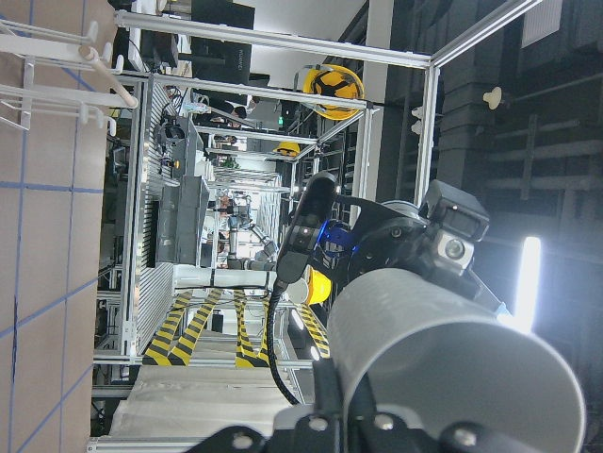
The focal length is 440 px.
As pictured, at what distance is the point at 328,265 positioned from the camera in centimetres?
32.7

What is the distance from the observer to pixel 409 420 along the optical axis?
0.557ft

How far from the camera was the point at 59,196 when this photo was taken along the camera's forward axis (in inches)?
35.27

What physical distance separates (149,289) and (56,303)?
1135 millimetres

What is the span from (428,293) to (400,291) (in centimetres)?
1.3

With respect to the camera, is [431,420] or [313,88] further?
[313,88]

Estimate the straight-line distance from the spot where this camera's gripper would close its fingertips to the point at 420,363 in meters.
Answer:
0.065

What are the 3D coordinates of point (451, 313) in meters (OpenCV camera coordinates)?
(0.042, 0.024, 0.125)

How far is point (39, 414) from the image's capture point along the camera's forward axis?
0.874 metres

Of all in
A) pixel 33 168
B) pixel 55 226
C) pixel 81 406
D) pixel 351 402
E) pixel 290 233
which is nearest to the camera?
pixel 351 402

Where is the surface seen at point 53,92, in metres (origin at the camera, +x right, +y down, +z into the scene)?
(-0.407, -0.221, 0.706)

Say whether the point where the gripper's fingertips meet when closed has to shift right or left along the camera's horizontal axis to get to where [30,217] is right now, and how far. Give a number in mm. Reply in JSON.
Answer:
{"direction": "left", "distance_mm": 496}

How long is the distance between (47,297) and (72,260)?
0.466 ft

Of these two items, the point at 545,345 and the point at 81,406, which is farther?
the point at 81,406

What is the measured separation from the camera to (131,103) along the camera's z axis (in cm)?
70.4

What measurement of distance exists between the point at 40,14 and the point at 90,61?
346 mm

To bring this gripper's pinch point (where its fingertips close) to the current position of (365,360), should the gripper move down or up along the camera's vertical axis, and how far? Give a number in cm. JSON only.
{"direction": "up", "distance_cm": 2.0}

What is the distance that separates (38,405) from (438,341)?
0.937m

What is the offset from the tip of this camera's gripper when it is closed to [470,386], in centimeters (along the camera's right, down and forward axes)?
(5.8, 0.9, 2.4)

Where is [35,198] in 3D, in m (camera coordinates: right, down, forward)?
(-0.482, -0.053, 0.783)

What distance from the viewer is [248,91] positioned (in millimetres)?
1761

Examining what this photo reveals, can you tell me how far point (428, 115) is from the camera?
129.2 cm

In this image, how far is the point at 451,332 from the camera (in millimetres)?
197

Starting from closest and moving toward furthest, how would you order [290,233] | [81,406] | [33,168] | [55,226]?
[290,233]
[33,168]
[55,226]
[81,406]

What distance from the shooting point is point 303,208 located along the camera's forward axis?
0.322m

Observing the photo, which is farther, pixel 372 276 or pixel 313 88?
pixel 313 88

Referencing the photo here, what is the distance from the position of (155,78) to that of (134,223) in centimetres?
58.5
